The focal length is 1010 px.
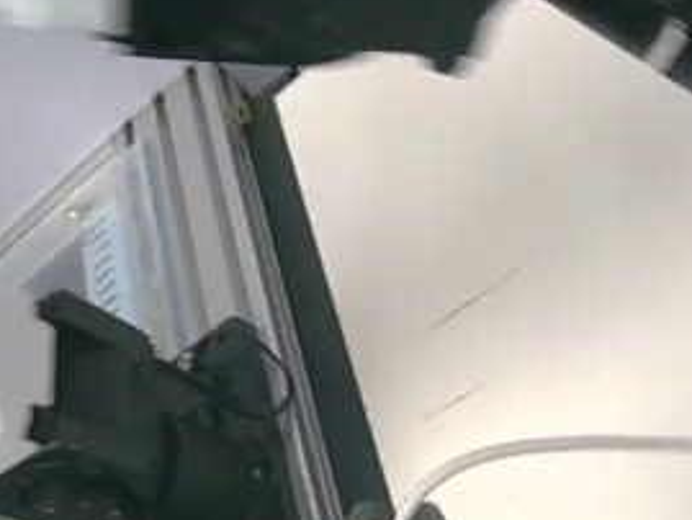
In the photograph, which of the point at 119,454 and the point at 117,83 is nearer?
the point at 119,454

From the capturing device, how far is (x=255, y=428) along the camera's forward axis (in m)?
0.48

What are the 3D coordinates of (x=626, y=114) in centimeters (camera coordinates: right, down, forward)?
(12.1, -6.2, 43.9)

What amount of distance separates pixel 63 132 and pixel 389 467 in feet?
1.24

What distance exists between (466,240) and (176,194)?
0.733ft

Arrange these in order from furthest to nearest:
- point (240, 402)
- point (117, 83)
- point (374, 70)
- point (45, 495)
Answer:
1. point (117, 83)
2. point (374, 70)
3. point (240, 402)
4. point (45, 495)

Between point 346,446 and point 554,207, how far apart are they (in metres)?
0.14

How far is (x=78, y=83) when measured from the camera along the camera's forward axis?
67.4 centimetres

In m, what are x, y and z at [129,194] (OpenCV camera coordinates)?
(-0.136, -0.039, 0.655)

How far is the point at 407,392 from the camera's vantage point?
0.45 meters

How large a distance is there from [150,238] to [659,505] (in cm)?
36.9

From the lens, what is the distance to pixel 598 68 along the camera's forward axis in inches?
18.14

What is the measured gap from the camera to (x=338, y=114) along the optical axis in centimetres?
56.6

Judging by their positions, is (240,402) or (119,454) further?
(240,402)

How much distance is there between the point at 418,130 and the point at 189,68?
21.6 cm

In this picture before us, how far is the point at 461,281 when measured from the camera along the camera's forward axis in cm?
45.5

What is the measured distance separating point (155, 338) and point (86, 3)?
389 mm

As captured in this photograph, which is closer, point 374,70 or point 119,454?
point 119,454

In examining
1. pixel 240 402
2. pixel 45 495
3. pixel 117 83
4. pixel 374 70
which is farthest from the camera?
pixel 117 83

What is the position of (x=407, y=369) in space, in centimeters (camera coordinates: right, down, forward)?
(2.8, 5.0, 45.2)

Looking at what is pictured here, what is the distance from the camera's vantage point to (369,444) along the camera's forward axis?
44.8 cm

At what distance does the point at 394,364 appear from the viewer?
459 millimetres

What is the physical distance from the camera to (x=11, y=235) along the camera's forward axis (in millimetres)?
735
